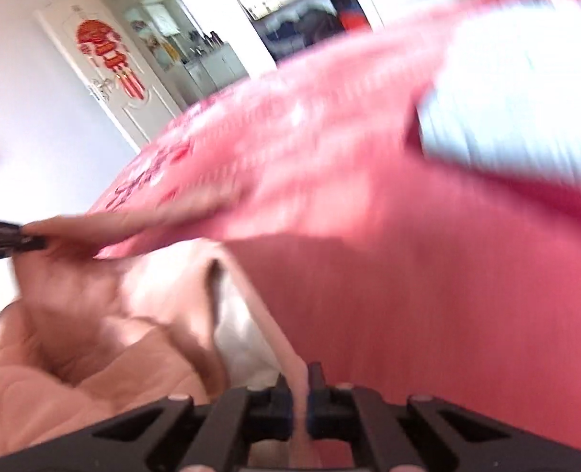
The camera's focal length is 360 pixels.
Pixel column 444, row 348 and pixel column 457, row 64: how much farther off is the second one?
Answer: 0.054 metres.
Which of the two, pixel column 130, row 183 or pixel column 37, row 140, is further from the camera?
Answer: Pixel column 37, row 140.
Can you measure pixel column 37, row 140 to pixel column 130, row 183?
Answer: 1.366 metres.
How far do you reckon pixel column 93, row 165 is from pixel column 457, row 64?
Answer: 2.243 metres.
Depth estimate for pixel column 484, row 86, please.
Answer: 0.198 metres.
